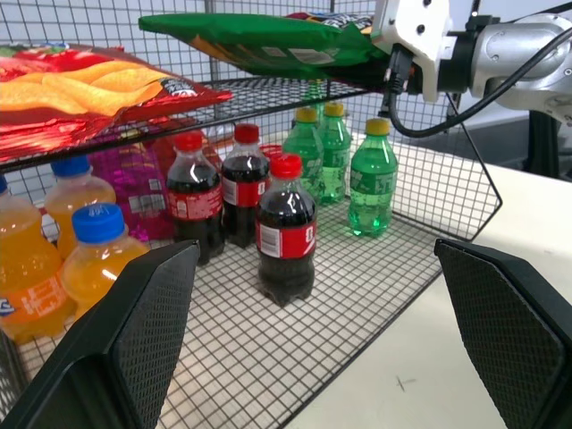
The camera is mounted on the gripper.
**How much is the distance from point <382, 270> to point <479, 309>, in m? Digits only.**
0.341

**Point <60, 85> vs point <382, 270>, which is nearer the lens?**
point <60, 85>

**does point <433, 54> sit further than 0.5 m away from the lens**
No.

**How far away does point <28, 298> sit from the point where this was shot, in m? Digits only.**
0.279

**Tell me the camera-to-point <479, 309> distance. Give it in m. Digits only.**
0.081

